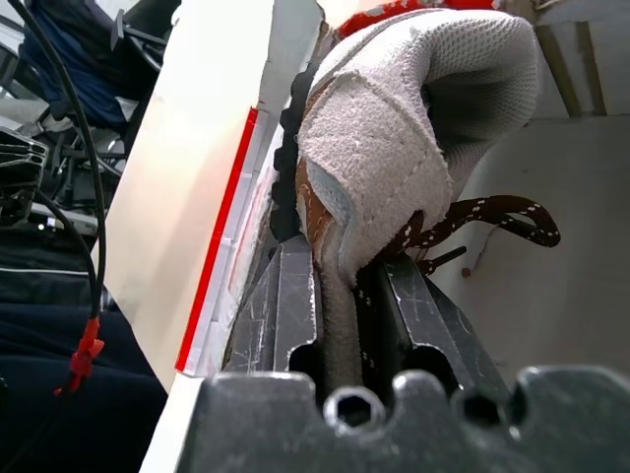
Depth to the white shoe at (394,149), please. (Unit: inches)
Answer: 2.7 in.
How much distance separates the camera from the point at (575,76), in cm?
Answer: 14.4 cm.
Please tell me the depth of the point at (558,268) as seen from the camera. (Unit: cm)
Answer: 14.0 cm.
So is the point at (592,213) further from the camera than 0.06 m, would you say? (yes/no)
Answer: Yes.
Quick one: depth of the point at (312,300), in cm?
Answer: 6.6 cm.
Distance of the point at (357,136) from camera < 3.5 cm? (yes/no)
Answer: No.
